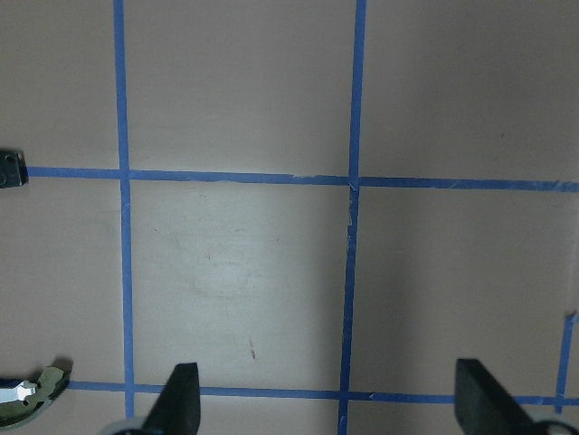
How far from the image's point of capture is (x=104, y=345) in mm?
466

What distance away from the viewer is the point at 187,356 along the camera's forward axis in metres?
0.467

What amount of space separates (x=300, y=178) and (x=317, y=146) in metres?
0.038

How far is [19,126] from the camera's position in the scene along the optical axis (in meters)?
0.434

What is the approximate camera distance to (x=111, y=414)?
47.8 cm

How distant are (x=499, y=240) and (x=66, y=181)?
46.1 cm

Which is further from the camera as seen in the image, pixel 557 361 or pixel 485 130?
pixel 557 361

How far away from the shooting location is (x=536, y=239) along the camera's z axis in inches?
17.41

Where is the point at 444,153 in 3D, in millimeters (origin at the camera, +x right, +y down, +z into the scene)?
(157, -67, 432)

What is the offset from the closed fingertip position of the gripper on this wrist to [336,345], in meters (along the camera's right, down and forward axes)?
(0.037, 0.082, 0.302)

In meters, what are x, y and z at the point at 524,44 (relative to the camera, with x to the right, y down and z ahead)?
(0.231, -0.173, 0.415)

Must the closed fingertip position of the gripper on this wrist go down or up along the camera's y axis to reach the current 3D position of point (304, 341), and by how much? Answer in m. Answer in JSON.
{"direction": "down", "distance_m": 0.077}

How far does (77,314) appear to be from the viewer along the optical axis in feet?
1.514

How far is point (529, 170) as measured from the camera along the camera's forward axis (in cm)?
43.2

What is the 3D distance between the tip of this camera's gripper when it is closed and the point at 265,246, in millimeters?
292

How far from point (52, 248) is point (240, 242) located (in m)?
0.203

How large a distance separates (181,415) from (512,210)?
0.416 meters

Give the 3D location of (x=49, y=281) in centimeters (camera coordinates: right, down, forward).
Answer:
(-26.4, 6.8, 45.7)

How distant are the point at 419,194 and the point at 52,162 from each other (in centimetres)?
38.5

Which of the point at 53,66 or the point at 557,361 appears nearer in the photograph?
the point at 53,66

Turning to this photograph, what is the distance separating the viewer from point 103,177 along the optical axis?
44.0 centimetres

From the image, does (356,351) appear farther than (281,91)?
Yes

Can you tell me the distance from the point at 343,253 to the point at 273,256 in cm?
7.5

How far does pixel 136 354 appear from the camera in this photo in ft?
1.533

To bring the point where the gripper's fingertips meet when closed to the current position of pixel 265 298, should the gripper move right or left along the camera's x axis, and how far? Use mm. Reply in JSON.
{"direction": "left", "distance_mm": 41}
